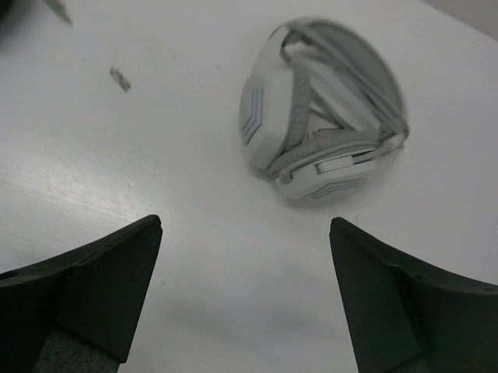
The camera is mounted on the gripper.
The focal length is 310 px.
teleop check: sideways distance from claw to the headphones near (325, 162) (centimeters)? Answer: Right by 6.7 centimeters.
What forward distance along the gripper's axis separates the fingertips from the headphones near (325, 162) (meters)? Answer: 0.107 meters.
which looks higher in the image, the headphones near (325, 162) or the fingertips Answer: The headphones near (325, 162).
